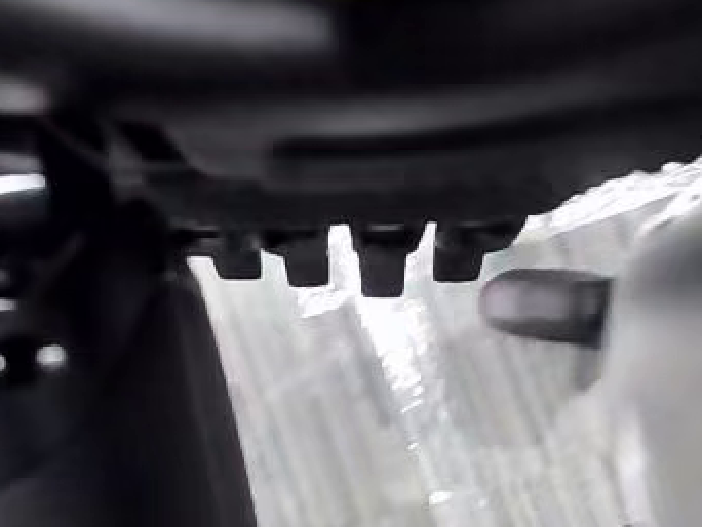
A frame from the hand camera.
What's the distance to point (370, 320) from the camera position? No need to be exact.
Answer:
62 cm.
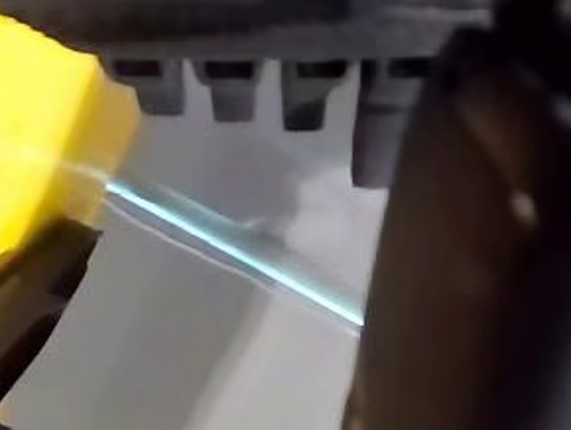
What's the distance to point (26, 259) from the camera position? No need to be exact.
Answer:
36 cm.
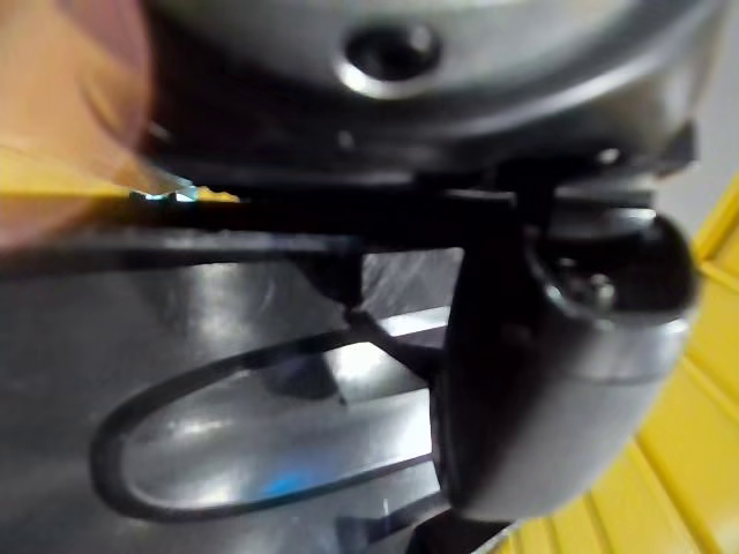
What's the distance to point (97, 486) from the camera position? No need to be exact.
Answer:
7 cm.
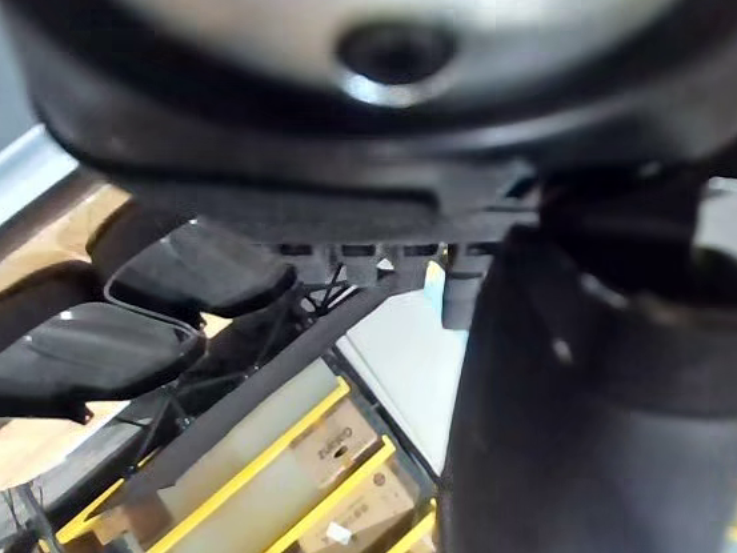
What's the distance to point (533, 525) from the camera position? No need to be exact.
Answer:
5 cm.
